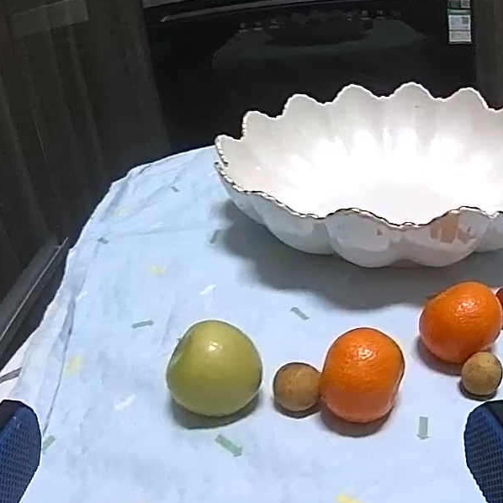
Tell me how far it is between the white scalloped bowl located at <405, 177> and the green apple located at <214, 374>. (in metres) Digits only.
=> 0.31
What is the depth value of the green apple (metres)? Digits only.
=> 0.24
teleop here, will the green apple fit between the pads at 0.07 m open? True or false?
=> true
